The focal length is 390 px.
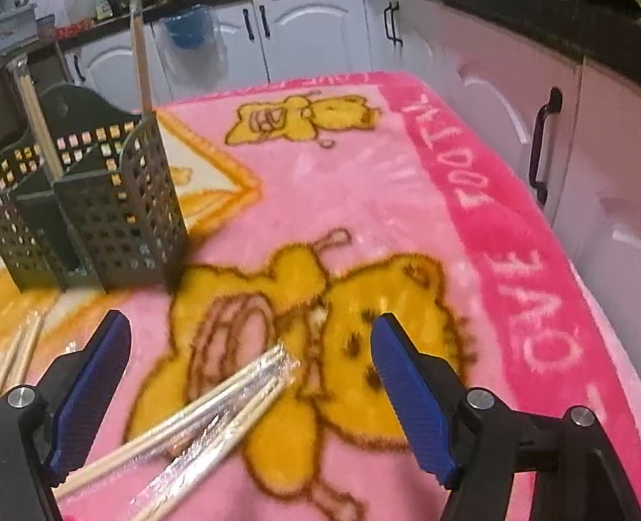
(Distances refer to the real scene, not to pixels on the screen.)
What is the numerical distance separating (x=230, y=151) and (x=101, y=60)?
1.306 metres

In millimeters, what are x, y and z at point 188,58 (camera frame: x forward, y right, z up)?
(1308, -493, 781)

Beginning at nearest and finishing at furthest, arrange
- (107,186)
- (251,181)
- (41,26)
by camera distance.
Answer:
(107,186) < (251,181) < (41,26)

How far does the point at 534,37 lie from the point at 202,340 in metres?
0.411

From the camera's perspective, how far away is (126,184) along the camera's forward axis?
0.223m

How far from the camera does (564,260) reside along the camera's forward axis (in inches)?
10.50

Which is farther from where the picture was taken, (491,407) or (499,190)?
(499,190)

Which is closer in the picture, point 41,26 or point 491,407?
point 491,407

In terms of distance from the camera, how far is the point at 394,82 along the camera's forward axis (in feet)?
1.945

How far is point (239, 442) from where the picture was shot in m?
0.194

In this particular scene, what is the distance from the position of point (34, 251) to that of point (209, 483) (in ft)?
0.788

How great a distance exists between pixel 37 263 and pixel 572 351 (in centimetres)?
41.6

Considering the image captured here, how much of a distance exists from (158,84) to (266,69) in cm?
45.2

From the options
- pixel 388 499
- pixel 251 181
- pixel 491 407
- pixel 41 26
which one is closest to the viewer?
pixel 491 407

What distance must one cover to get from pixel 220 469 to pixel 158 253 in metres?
0.161

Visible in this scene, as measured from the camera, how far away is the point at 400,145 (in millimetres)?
419

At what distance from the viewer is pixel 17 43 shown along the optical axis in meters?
0.975

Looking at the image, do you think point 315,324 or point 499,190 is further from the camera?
point 499,190

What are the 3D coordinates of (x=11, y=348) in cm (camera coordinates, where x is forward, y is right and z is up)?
(24.1, -24.6, -8.1)

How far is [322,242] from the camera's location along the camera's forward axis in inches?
12.30

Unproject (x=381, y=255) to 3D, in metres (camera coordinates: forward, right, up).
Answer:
(0.295, 0.046, 0.004)

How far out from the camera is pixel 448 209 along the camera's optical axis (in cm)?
32.3

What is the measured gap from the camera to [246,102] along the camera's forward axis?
0.592m
